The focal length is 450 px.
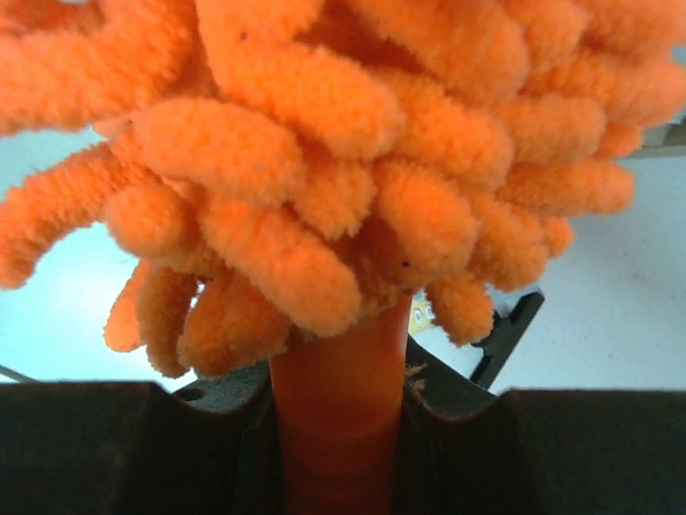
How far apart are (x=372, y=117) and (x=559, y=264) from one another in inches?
15.34

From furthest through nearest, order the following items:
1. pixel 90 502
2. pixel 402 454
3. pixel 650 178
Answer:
pixel 650 178 > pixel 402 454 > pixel 90 502

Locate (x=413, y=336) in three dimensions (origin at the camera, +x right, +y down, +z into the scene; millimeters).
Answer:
(60, 66, 374)

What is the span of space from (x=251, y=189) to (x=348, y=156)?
0.012 m

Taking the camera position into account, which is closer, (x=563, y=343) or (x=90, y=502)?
(x=90, y=502)

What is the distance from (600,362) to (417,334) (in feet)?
0.631

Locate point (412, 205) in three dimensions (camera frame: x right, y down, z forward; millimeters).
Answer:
(9, -6, 56)

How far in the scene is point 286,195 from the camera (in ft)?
0.173

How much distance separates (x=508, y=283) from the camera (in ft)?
0.217

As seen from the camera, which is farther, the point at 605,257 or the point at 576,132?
the point at 605,257

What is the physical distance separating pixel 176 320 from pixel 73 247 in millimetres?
291

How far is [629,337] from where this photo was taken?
16.55 inches

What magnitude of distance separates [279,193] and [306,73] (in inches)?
0.53

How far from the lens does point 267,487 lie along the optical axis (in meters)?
0.076

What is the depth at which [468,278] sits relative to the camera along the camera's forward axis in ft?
0.225

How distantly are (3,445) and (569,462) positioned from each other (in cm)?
4.2

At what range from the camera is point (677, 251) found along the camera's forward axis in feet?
1.356

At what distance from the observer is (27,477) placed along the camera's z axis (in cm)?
3.2

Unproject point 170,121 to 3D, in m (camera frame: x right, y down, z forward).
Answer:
(-0.019, -0.015, 0.050)

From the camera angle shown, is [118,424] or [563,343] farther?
[563,343]

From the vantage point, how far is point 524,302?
1.259ft

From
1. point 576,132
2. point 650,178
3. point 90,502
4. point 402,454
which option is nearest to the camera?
point 90,502

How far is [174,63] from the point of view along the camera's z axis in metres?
0.052
